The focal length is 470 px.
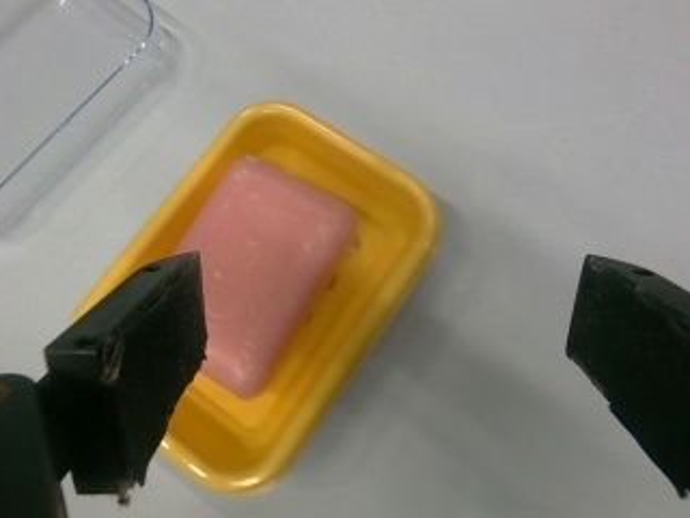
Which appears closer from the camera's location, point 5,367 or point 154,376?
point 154,376

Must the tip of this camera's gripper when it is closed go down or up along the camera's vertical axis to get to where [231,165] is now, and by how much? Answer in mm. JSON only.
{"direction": "up", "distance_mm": 41}

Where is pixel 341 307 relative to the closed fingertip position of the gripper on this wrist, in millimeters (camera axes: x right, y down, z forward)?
(-9, 13, 75)

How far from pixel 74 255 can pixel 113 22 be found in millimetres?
123

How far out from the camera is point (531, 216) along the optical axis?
20.8 cm

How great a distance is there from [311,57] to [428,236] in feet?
0.394

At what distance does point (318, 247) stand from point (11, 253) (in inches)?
5.81

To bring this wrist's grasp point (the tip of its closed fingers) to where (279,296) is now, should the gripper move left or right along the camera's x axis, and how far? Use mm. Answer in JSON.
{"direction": "left", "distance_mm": 30}

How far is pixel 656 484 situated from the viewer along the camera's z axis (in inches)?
7.06

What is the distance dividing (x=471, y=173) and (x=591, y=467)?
12.9 centimetres

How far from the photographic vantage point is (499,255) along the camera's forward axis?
0.203 m

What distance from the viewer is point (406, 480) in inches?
7.13

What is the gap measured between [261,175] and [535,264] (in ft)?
0.397

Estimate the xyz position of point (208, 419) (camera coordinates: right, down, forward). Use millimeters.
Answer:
(-51, 60, 173)

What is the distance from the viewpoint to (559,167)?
213 millimetres

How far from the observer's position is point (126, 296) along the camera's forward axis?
0.250ft

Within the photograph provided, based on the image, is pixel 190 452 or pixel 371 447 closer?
pixel 190 452

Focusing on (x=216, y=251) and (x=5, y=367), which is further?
(x=5, y=367)

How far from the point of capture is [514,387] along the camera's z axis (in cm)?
18.9

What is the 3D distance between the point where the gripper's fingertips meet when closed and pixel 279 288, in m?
0.055

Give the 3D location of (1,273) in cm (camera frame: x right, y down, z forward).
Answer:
(-15.3, 0.6, 20.6)

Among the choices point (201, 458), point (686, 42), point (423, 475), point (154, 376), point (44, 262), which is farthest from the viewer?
point (686, 42)

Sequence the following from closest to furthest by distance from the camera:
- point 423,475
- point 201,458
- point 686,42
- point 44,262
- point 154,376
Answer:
point 154,376 < point 201,458 < point 423,475 < point 44,262 < point 686,42

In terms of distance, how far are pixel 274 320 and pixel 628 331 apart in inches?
4.15

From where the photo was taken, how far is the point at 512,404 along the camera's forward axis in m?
0.187

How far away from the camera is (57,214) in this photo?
0.694ft

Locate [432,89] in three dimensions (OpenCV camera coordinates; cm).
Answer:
(4.2, -8.1, 22.5)
